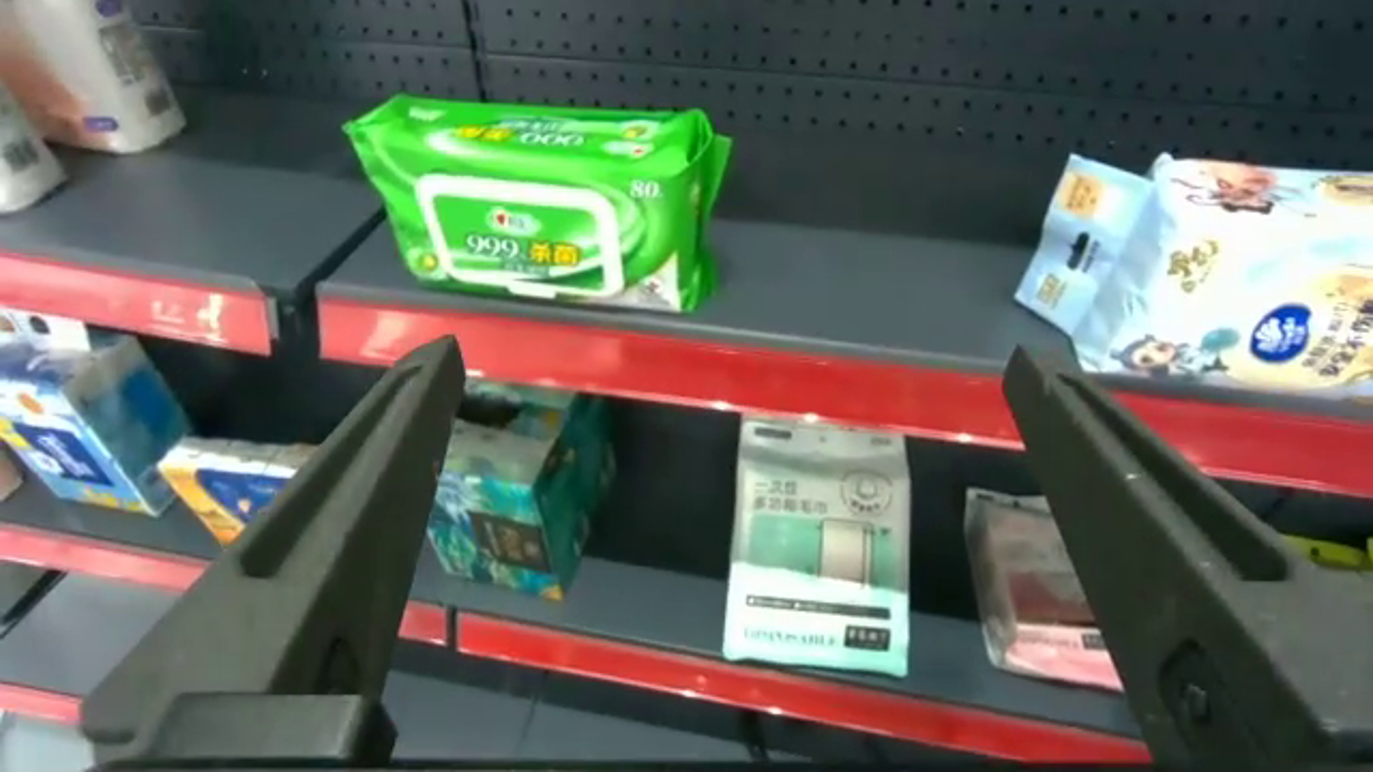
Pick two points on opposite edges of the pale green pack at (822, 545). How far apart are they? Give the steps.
True size ≈ 17.3 cm
Edge pixels: (731, 537), (908, 554)
Size in pixels = sqrt((908 - 731)^2 + (554 - 537)^2) = 178 px
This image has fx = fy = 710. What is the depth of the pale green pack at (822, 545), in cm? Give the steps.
Depth = focal length * true size / size in pixels = 710 * 17.3 / 178 = 69.0 cm
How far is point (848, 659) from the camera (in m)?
0.657
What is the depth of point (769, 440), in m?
0.750
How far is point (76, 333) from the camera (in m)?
0.785
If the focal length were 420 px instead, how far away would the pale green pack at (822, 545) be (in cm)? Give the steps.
Depth = focal length * true size / size in pixels = 420 * 17.3 / 178 = 40.8 cm
